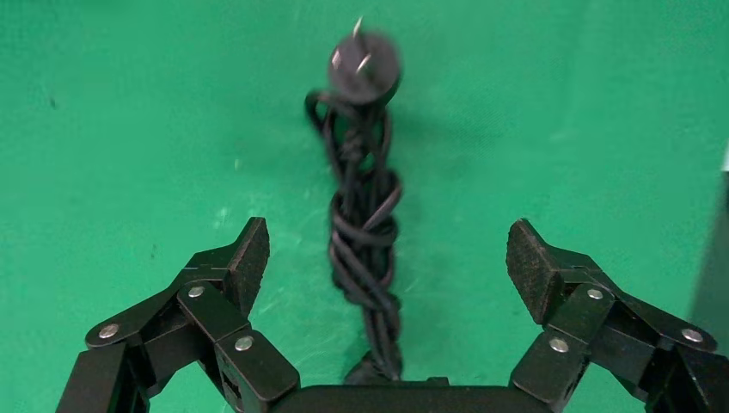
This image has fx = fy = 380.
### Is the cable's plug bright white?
No, the plug is black.

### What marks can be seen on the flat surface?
Faint pale scuffs and small specks.

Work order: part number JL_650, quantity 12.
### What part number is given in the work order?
The part number is JL_650.

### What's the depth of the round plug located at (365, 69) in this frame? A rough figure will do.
156 millimeters

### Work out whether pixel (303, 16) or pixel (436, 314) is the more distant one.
Pixel (436, 314)

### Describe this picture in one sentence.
A bundled black power cord with a round plug lies on a green surface between the two open black fingers of a gripper.

